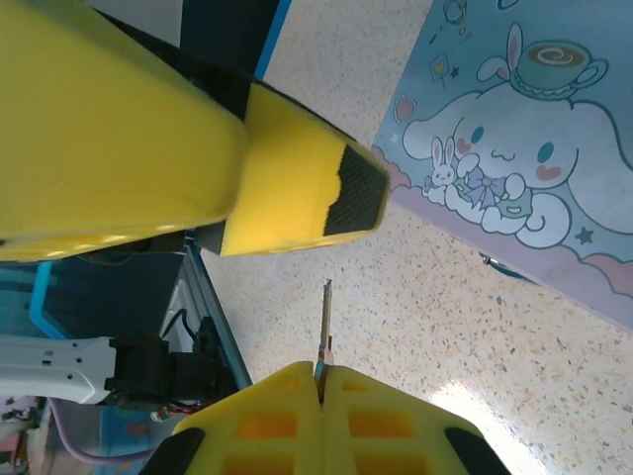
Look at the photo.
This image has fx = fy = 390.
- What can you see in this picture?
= Yellow gripper parts, one of them holding a thin metallic object, are over a pale speckled surface beside a pastel sheet printed with a white long-eared cartoon character, with a white and black robotic device at the lower left.
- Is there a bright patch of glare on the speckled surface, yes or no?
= Yes
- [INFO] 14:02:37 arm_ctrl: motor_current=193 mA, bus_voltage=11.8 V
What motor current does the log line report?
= 193 mA
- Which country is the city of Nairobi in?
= Kenya
- Which has more distance from the camera: the surface at [457, 43] or the surface at [563, 153]?
= surface at [457, 43]
